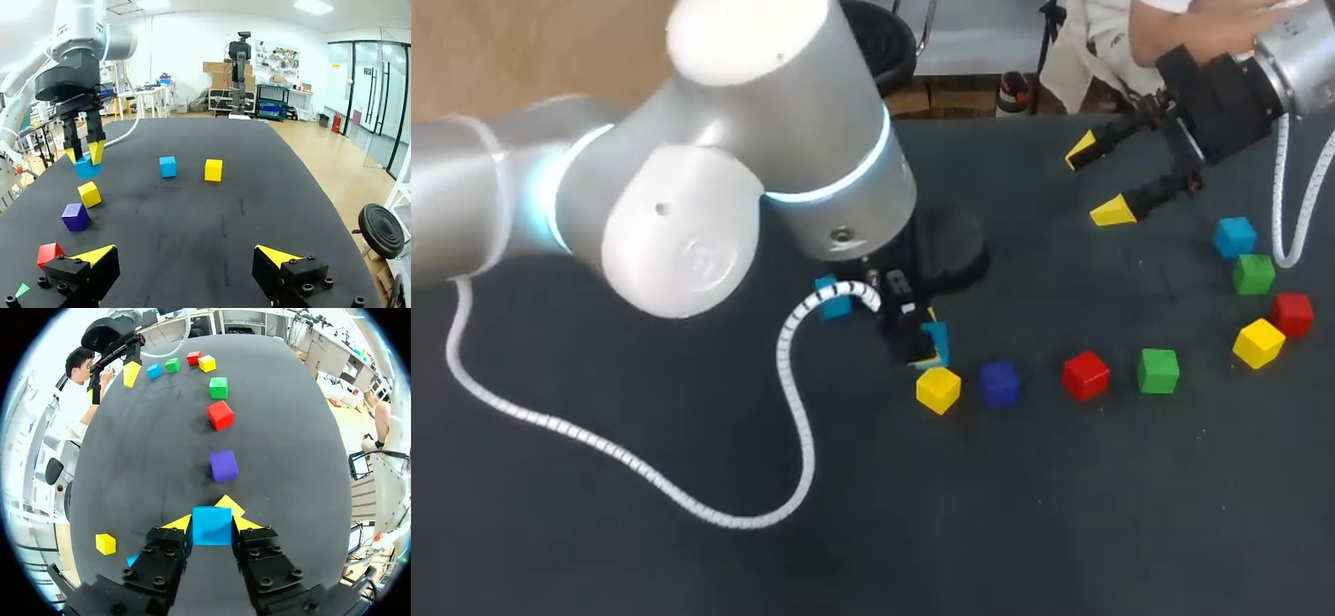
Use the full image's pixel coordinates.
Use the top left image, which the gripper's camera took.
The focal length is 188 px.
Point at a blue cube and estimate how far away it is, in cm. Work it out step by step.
Pixel: (166, 166)
Endpoints: (167, 157), (169, 178)
Size in the image = sqrt((169 - 167)^2 + (178 - 157)^2) = 21 px
Physical size: about 4.1 cm
Depth = focal length * physical size / size in the image = 188 * 4.1 / 21 = 36.7 cm
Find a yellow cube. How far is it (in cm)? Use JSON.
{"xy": [214, 170], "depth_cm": 34.0}
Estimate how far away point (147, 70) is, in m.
3.72
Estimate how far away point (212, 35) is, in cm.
322.0
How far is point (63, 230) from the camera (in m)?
0.24
